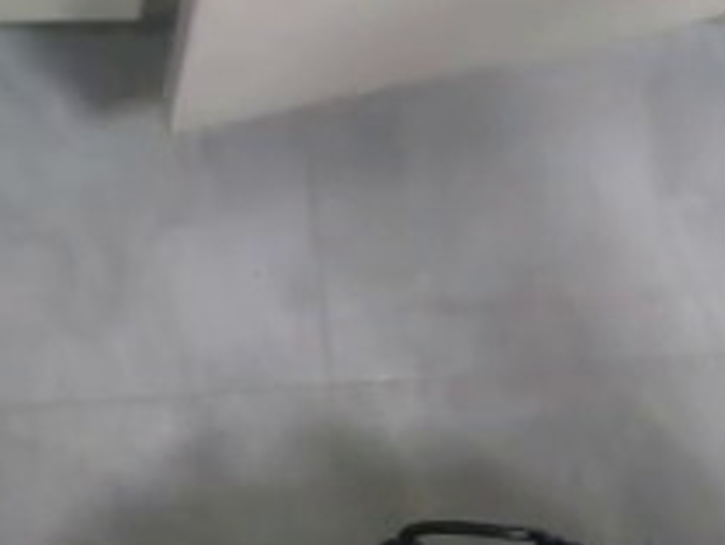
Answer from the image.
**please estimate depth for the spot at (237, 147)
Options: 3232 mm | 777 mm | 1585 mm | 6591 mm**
777 mm

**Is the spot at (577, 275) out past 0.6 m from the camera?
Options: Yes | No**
Yes

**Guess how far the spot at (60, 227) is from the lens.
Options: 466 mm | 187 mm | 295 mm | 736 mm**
736 mm

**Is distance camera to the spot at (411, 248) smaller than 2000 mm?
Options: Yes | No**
Yes

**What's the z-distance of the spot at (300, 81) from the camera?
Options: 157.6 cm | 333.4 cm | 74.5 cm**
74.5 cm

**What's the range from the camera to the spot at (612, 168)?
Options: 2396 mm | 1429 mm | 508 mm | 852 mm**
852 mm

